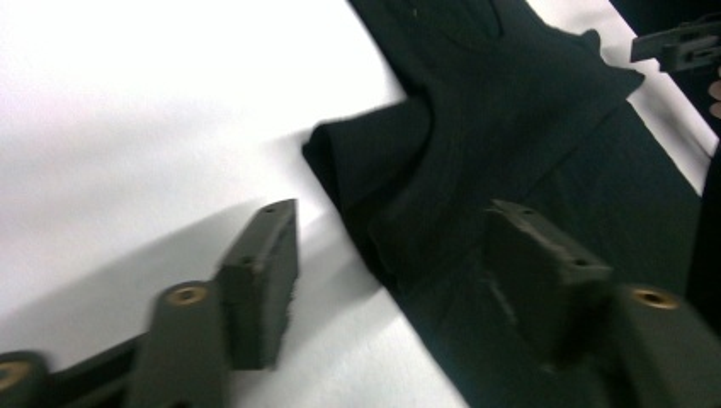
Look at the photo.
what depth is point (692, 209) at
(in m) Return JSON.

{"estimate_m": 0.333}

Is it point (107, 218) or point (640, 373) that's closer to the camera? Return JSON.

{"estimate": "point (640, 373)"}

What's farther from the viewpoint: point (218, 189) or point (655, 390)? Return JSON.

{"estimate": "point (218, 189)"}

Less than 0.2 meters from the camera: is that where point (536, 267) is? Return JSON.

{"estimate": true}

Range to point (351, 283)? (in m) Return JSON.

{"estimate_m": 0.130}

